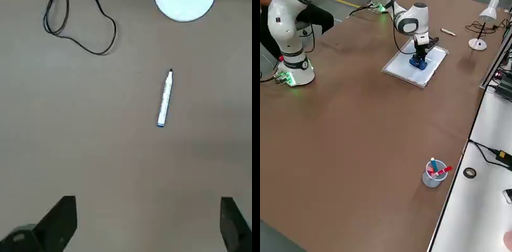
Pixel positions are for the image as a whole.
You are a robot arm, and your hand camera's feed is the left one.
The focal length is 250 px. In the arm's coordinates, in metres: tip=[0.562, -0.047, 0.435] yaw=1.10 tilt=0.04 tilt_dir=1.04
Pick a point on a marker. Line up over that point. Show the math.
Marker: pixel (164, 99)
Spot straight below the gripper: (156, 118)
Gap right in the picture ≈ 0.020 m
Gap up in the picture ≈ 0.047 m
Picture right, in the arm's axes = (cos(yaw), sin(yaw)) = (cos(1.10), sin(1.10)) = (0.454, 0.891)
Picture up, in the arm's axes = (-sin(yaw), cos(yaw)) = (-0.891, 0.454)
Move = gap right * picture right + gap up * picture up = 0.020 * (0.454, 0.891) + 0.047 * (-0.891, 0.454) = (-0.033, 0.039) m
Goal = tip + move = (0.562, -0.047) + (-0.033, 0.039) = (0.529, -0.008) m
Distance to move = sqrt((-0.033)^2 + 0.039^2) = 0.051 m
Already lined up (within 0.02 m)? 0.051 >= 0.02, so no
